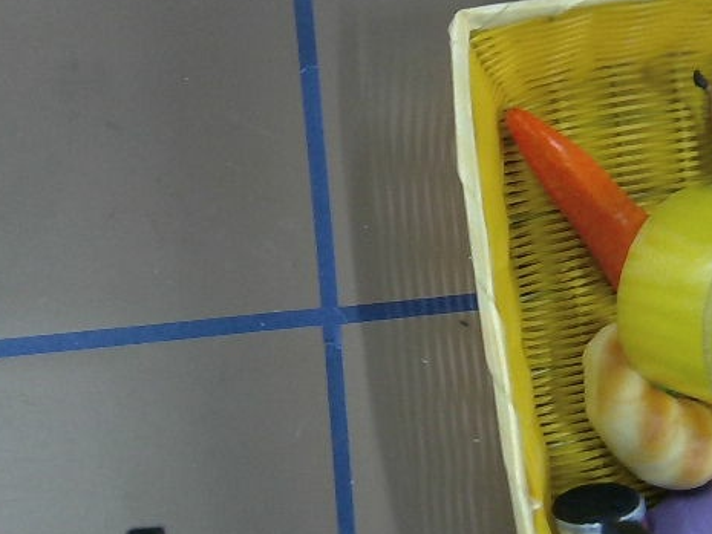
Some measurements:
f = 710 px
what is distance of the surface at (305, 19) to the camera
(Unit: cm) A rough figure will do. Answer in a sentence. Looking through the camera, the surface at (305, 19) is about 39 cm away.
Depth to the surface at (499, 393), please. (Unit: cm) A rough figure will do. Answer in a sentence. The camera is separated from the surface at (499, 393) by 34 cm.
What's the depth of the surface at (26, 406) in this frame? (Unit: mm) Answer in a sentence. In this image, the depth of the surface at (26, 406) is roughly 384 mm.
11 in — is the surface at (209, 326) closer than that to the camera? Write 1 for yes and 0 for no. 0
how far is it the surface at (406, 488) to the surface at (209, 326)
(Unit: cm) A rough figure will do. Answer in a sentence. distance from the surface at (406, 488) to the surface at (209, 326) is roughly 15 cm
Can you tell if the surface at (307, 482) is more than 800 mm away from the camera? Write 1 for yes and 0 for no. 0
